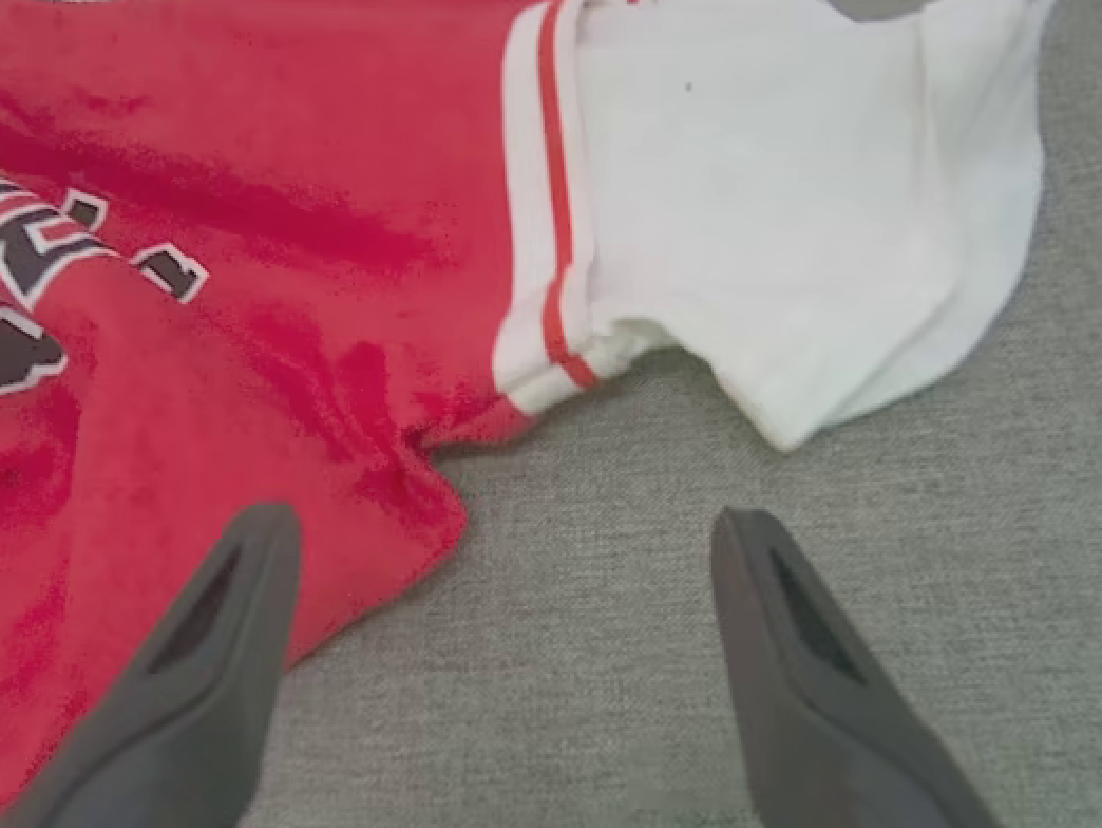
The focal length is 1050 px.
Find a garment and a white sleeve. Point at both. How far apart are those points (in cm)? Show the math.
Garment: pixel (45, 275), depth ≈ 19.8 cm
White sleeve: pixel (815, 155), depth ≈ 20.7 cm
Offset across the image ≈ 15.1 cm
Depth offset = 20.7 − 19.8 = 0.9 cm
Total distance = √(offset across the image² + depth offset²) = √(15.1² + 0.9²) = 15.1 cm
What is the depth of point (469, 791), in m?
0.165
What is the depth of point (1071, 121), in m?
0.225
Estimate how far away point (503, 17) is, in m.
0.236
